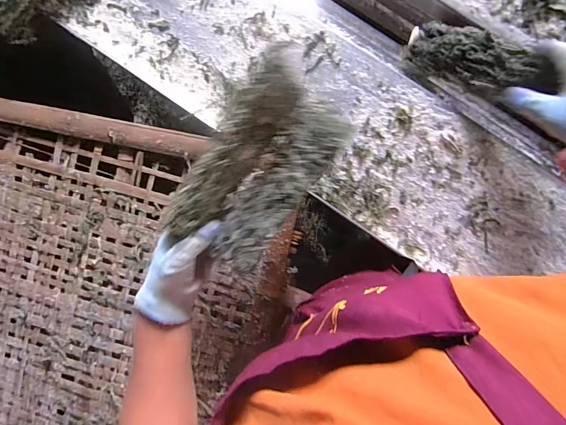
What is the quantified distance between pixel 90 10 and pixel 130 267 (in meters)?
0.41

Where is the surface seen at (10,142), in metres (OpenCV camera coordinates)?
(-0.418, -0.108, 0.546)

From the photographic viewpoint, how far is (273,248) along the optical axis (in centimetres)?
49.4

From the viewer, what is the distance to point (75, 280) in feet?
1.75

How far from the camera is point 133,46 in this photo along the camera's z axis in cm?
55.2

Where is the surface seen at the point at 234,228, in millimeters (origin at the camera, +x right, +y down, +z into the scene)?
(-55, 19, 402)

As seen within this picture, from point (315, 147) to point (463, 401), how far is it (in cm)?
26.2

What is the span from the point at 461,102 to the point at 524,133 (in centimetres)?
10.7

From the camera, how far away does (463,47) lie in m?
0.48

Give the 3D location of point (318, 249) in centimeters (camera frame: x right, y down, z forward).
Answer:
(13.9, 14.4, 138.7)

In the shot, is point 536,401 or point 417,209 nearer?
point 536,401

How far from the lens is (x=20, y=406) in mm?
562

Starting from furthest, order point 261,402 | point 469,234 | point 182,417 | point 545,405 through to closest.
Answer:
point 469,234
point 182,417
point 261,402
point 545,405

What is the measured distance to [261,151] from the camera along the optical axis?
0.40 meters

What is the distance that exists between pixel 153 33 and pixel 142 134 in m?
0.17

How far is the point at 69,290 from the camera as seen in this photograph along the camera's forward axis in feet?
1.76

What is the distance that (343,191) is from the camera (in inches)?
20.79

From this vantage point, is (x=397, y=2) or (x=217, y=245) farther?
(x=397, y=2)

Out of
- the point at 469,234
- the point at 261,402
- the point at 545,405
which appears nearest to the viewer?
the point at 545,405

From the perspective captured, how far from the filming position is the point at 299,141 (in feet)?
1.27

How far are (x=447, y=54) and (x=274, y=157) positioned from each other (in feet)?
0.97

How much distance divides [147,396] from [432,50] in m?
0.57

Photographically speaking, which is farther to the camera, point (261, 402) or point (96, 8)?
point (96, 8)
